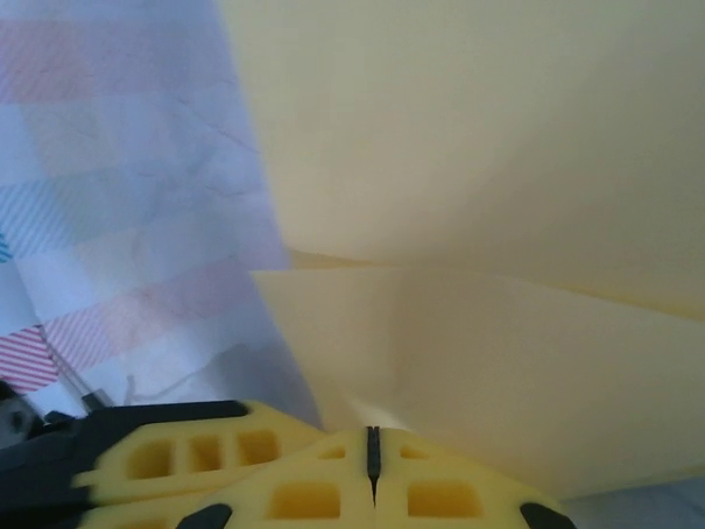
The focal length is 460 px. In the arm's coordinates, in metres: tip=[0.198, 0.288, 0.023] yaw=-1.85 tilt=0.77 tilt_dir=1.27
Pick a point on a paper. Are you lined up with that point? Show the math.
Paper: pixel (580, 395)
Going straight down, the gripper lands at: (411, 424)
Gap right in the picture ≈ 0.032 m
Gap up in the picture ≈ 0.026 m
Picture right, in the arm's axes = (cos(yaw), sin(yaw)) = (cos(-1.85), sin(-1.85)) = (-0.276, -0.961)
Picture up, in the arm's axes = (-sin(yaw), cos(yaw)) = (0.961, -0.276)
Move = gap right × picture right + gap up × picture up = 0.032 × (-0.276, -0.961) + 0.026 × (0.961, -0.276) = (0.016, -0.038) m
New position = tip + move = (0.198, 0.288) + (0.016, -0.038) = (0.214, 0.250) m
Length of the move = √(0.016² + (-0.038)²) = 0.041 m
Lined up (within 0.02 m)? 0.041 ≥ 0.02, so no
